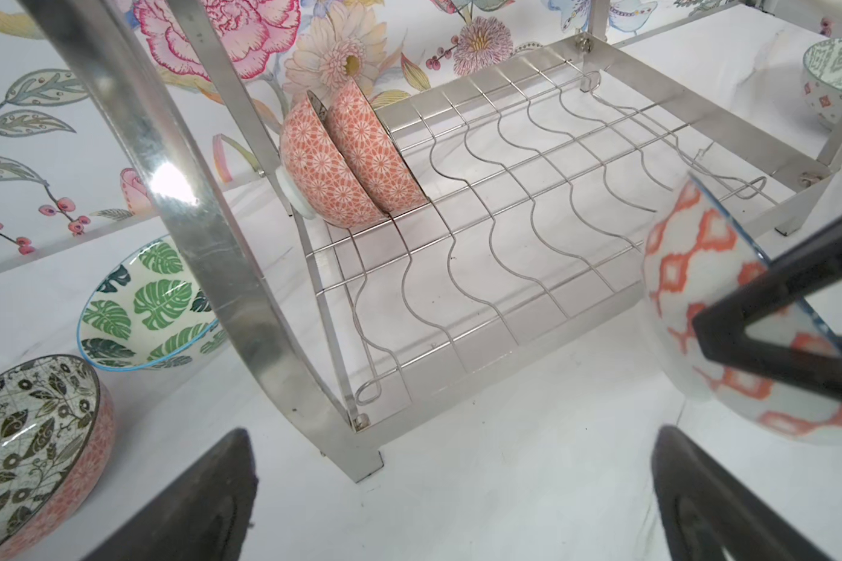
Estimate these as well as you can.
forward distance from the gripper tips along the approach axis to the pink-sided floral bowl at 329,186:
8 inches
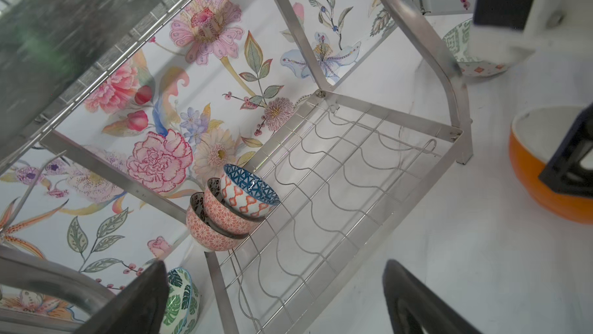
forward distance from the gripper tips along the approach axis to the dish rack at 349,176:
10 inches
